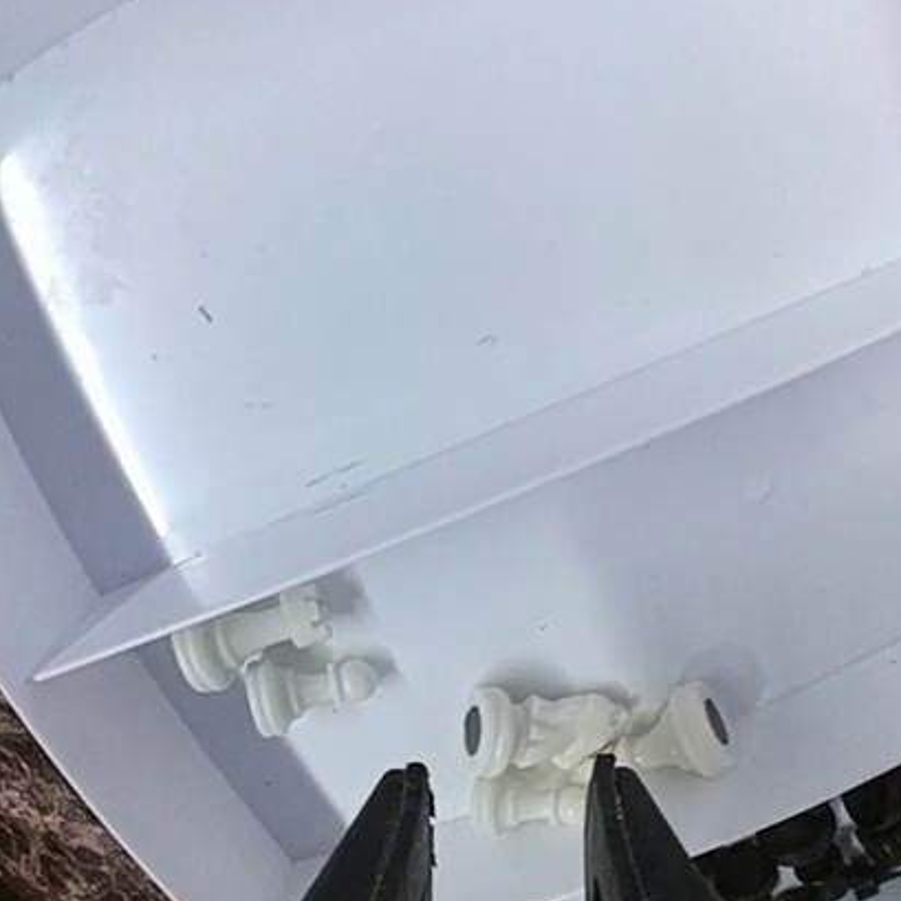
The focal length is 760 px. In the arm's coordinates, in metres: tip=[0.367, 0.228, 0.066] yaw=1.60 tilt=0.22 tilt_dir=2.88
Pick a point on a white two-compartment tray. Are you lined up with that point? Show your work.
White two-compartment tray: pixel (505, 263)
Spot straight below the gripper: (493, 633)
Offset right in the picture ≈ 0.002 m
Offset up in the picture ≈ 0.069 m
Picture right, in the arm's axes = (cos(yaw), sin(yaw)) = (cos(1.60), sin(1.60)) = (-0.029, 1.000)
Picture up, in the arm's axes = (-sin(yaw), cos(yaw)) = (-1.000, -0.029)
Move = offset right × picture right + offset up × picture up = 0.002 × (-0.029, 1.000) + 0.069 × (-1.000, -0.029) = (-0.069, 0.000) m
Target = tip + move = (0.367, 0.228) + (-0.069, 0.000) = (0.298, 0.228) m
Length of the move = √((-0.069)² + 0.000²) = 0.069 m
Lined up (within 0.02 m)? 0.069 ≥ 0.02, so no
